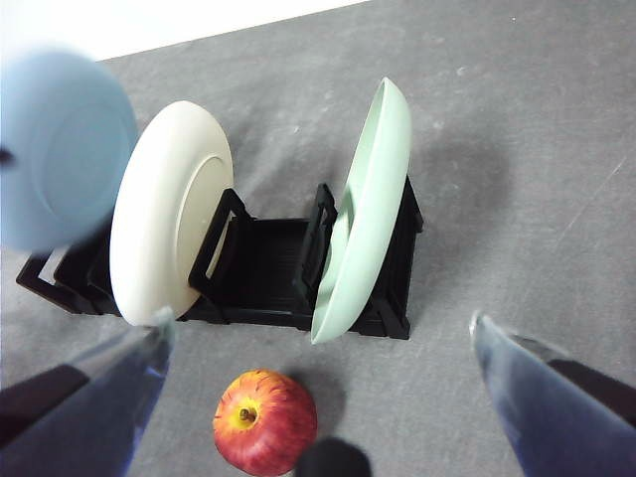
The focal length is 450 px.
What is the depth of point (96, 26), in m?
0.876
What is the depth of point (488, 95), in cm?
49.4
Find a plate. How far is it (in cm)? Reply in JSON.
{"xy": [370, 204], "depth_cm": 24.6}
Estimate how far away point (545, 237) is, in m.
0.381
